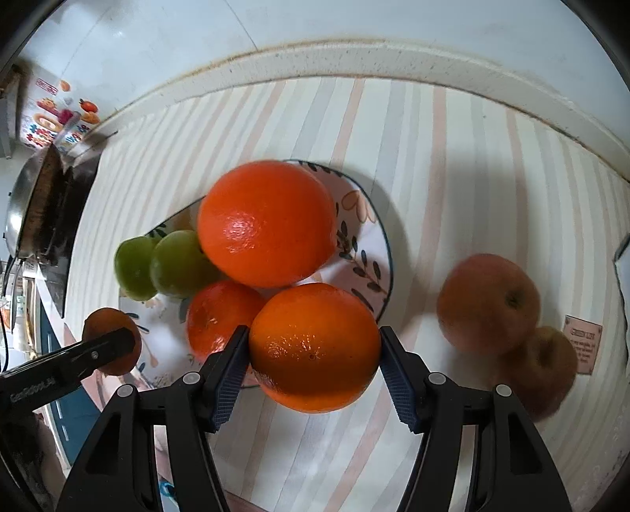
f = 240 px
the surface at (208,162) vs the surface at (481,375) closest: surface at (481,375)
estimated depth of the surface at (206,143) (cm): 24.7
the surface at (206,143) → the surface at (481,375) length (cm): 36.2
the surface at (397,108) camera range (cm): 18.8
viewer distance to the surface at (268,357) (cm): 9.1
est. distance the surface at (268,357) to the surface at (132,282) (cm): 16.8
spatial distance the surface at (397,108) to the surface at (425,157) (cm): 6.4
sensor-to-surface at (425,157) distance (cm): 17.4
